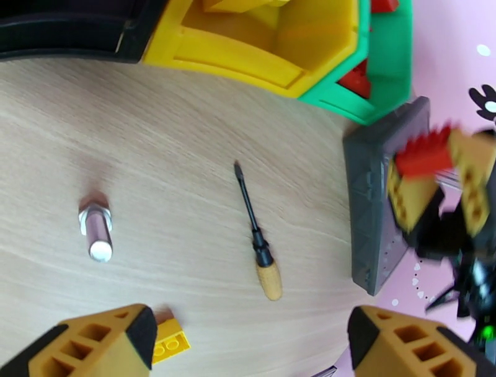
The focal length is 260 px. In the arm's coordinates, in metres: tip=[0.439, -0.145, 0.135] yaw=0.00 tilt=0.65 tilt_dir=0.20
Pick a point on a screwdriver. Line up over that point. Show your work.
Screwdriver: pixel (269, 276)
Spot straight below the gripper: (150, 211)
Offset right in the image: about 0.102 m
Offset up in the image: about -0.092 m
Image right, in the arm's axes = (cos(yaw), sin(yaw)) = (cos(0.00), sin(0.00)) = (1.000, 0.000)
Image up, in the arm's axes = (-sin(yaw), cos(yaw)) = (0.000, 1.000)
Move = offset right * image right + offset up * image up = 0.102 * (1.000, 0.000) + (-0.092) * (0.000, 1.000) = (0.102, -0.092) m
New position = tip + move = (0.439, -0.145) + (0.102, -0.092) = (0.541, -0.237) m
Length of the move = sqrt(0.102^2 + (-0.092)^2) = 0.137 m
Lined up to begin with (within 0.02 m)? 0.137 >= 0.02, so no
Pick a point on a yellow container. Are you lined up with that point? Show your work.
Yellow container: pixel (222, 38)
Spot straight below the gripper: (150, 211)
Offset right in the image: about 0.034 m
Offset up in the image: about 0.113 m
Image right, in the arm's axes = (cos(yaw), sin(yaw)) = (cos(0.00), sin(0.00)) = (1.000, 0.000)
Image up, in the arm's axes = (-sin(yaw), cos(yaw)) = (0.000, 1.000)
Move = offset right * image right + offset up * image up = 0.034 * (1.000, 0.000) + 0.113 * (0.000, 1.000) = (0.034, 0.113) m
New position = tip + move = (0.439, -0.145) + (0.034, 0.113) = (0.473, -0.032) m
Length of the move = sqrt(0.034^2 + 0.113^2) = 0.118 m
Lined up (within 0.02 m)? 0.118 >= 0.02, so no
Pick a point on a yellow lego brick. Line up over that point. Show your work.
Yellow lego brick: pixel (171, 343)
Spot straight below the gripper: (150, 211)
Offset right in the image: about -0.013 m (measured parallel to the ground, though from here the point appears right of the landing spot)
Offset up in the image: about -0.129 m
Image right, in the arm's axes = (cos(yaw), sin(yaw)) = (cos(0.00), sin(0.00)) = (1.000, 0.000)
Image up, in the arm's axes = (-sin(yaw), cos(yaw)) = (0.000, 1.000)
Move = offset right * image right + offset up * image up = -0.013 * (1.000, 0.000) + (-0.129) * (0.000, 1.000) = (-0.013, -0.129) m
New position = tip + move = (0.439, -0.145) + (-0.013, -0.129) = (0.426, -0.274) m
Length of the move = sqrt((-0.013)^2 + (-0.129)^2) = 0.130 m
Lined up to begin with (within 0.02 m)? 0.130 >= 0.02, so no
